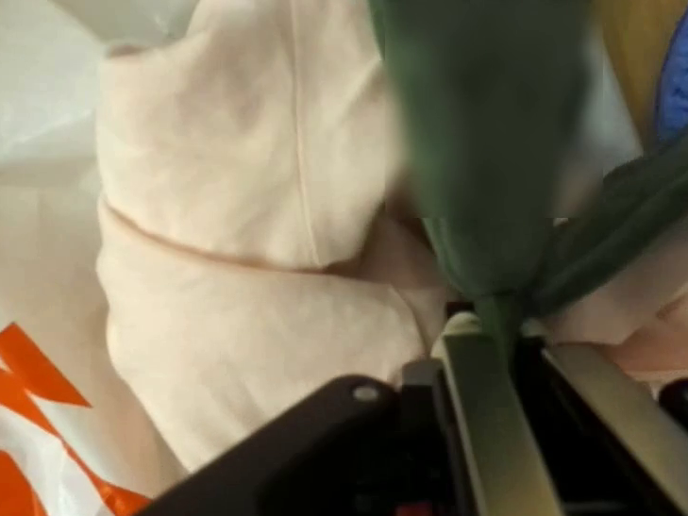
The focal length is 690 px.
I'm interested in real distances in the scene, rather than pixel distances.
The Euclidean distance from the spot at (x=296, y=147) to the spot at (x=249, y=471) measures 0.092 m.
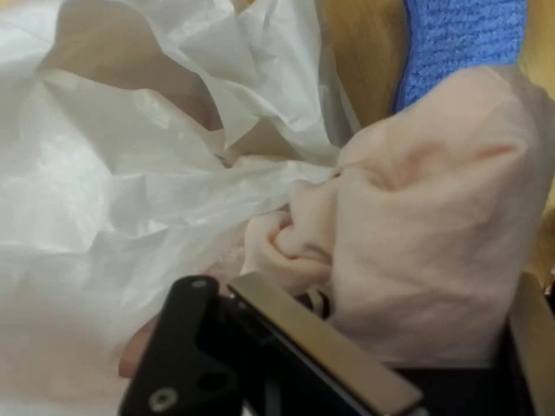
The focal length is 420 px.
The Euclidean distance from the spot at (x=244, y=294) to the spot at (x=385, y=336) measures 0.037 m.
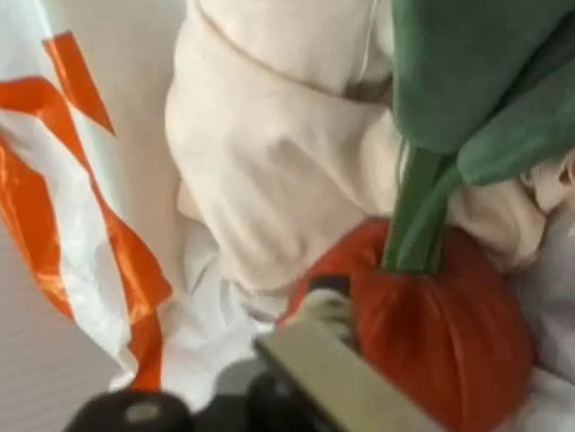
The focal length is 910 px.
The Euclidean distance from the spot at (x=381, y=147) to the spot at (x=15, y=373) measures 0.181 m.
